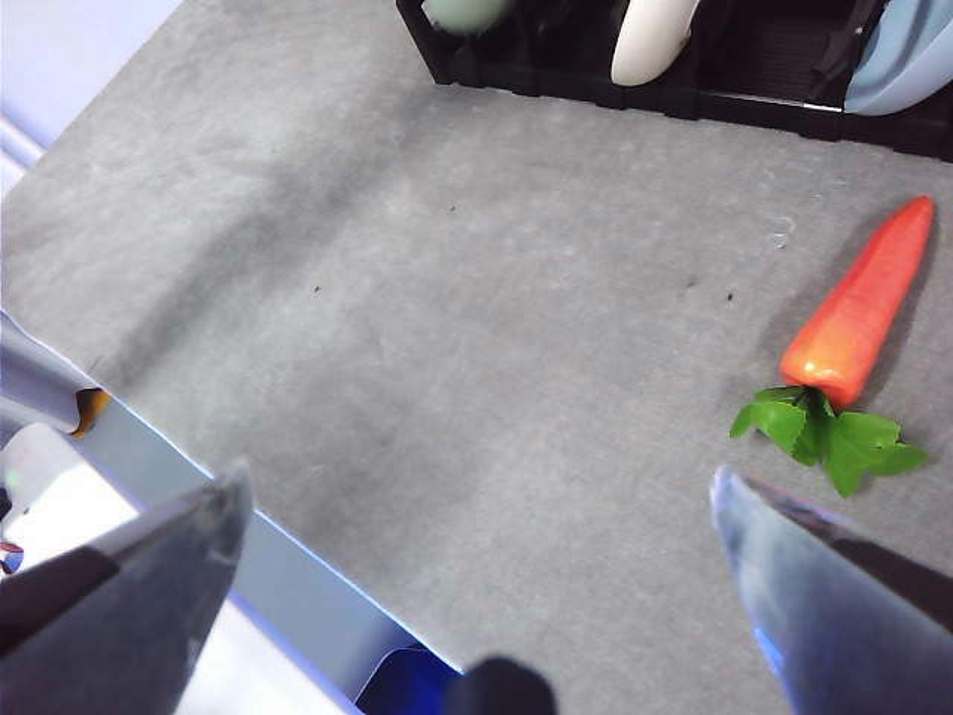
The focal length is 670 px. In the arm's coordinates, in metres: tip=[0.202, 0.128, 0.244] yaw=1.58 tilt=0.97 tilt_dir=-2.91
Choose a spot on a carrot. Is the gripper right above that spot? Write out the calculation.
Carrot: at (831, 356)
Where the gripper would land: (631, 663)
Error right in the picture ≈ 0.115 m
Error up in the picture ≈ 0.125 m
Picture right, in the arm's axes = (cos(yaw), sin(yaw)) = (cos(1.58), sin(1.58)) = (-0.009, 1.000)
Picture up, in the arm's axes = (-sin(yaw), cos(yaw)) = (-1.000, -0.009)
Move = error right × picture right + error up × picture up = 0.115 × (-0.009, 1.000) + 0.125 × (-1.000, -0.009) = (-0.126, 0.114) m
Goal = tip + move = (0.202, 0.128) + (-0.126, 0.114) = (0.076, 0.242) m
Distance to move = √((-0.126)² + 0.114²) = 0.170 m
Lined up (within 0.02 m)? 0.170 ≥ 0.02, so no
